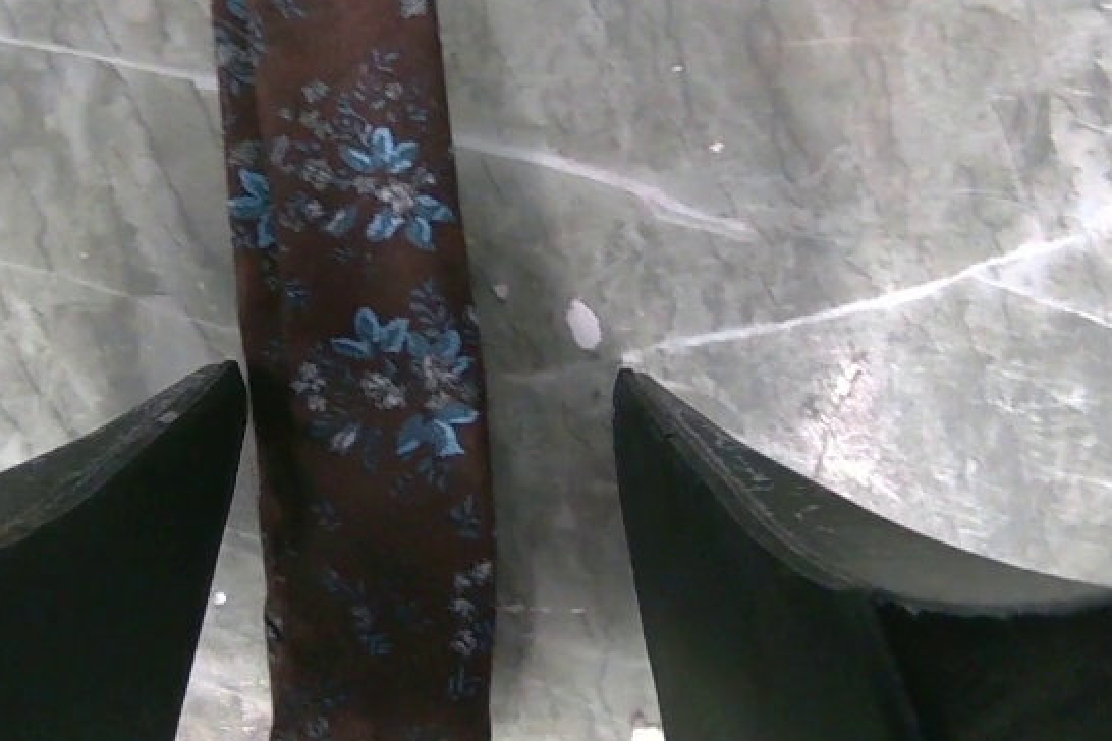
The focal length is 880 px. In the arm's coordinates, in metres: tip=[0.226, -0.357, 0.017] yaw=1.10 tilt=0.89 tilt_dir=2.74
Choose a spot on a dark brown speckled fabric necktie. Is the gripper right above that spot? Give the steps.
Dark brown speckled fabric necktie: at (353, 279)
Where the gripper would land: (426, 389)
Gap right in the image ≈ -0.010 m
Gap up in the image ≈ 0.018 m
Image right, in the arm's axes = (cos(yaw), sin(yaw)) = (cos(1.10), sin(1.10)) = (0.454, 0.891)
Image up, in the arm's axes = (-sin(yaw), cos(yaw)) = (-0.891, 0.454)
Move = gap right × image right + gap up × image up = -0.010 × (0.454, 0.891) + 0.018 × (-0.891, 0.454) = (-0.021, -0.001) m
Target = tip + move = (0.226, -0.357) + (-0.021, -0.001) = (0.205, -0.358) m
Distance to move = √((-0.021)² + (-0.001)²) = 0.021 m
Lined up (within 0.02 m)? 0.021 ≥ 0.02, so no
